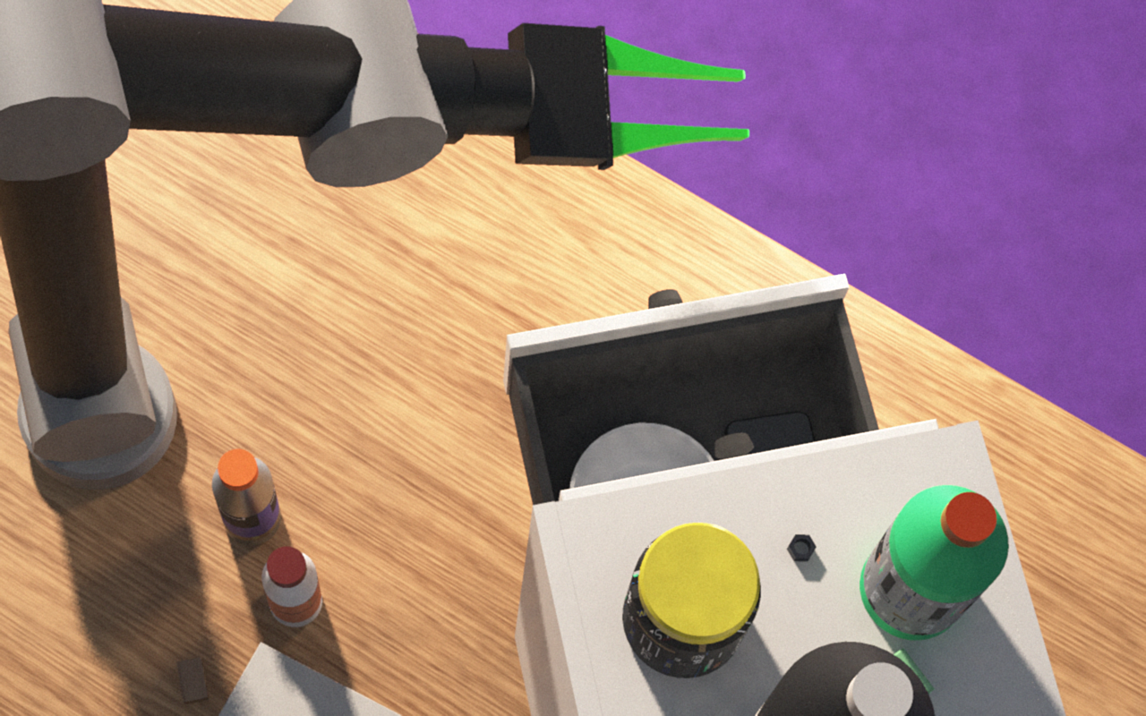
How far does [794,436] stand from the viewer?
165.2 cm

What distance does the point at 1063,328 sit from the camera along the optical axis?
263.5 cm

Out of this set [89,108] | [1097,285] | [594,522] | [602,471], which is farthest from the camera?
[1097,285]

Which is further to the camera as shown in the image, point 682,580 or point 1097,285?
point 1097,285

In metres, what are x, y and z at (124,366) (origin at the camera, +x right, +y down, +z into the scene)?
(-0.348, 0.007, 1.637)

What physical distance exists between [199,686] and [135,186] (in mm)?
452

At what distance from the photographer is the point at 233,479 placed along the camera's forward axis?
5.320ft

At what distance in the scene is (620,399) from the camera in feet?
5.457

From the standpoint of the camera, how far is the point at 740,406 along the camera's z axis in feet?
5.470

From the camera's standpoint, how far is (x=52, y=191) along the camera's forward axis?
130.3 centimetres

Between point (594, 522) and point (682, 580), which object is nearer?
point (682, 580)

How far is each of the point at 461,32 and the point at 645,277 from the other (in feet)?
3.192

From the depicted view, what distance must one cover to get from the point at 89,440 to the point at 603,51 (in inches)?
20.44

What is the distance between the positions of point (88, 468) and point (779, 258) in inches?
24.43

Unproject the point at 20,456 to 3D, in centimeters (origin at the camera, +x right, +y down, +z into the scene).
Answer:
(-46.0, 8.2, 176.0)

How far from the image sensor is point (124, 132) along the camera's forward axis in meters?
1.225

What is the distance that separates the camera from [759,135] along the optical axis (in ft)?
8.878

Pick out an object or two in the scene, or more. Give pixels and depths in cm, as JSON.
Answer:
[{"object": "bottle", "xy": [246, 498], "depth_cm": 164.4}]
